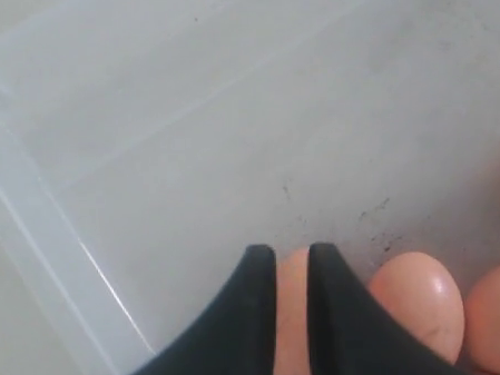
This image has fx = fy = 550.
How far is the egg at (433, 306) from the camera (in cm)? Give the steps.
Real span ≈ 4.1 cm
Endpoints: (388, 261), (463, 336)
Apparent span = √((463 - 388)² + (336 - 261)²) = 106 px
Distance = focal length × real span / apparent span = 550 × 4.1 / 106 = 21.3 cm
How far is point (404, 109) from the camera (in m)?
0.277
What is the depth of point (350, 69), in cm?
28.2
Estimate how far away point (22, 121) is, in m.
0.272
